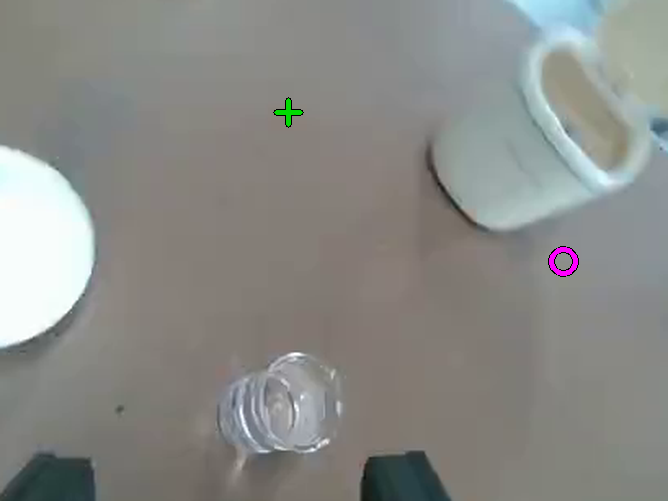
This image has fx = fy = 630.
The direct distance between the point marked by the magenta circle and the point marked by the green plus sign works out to 0.334 meters.
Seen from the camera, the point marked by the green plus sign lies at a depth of 0.547 meters.
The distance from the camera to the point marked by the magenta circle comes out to 0.679 meters.
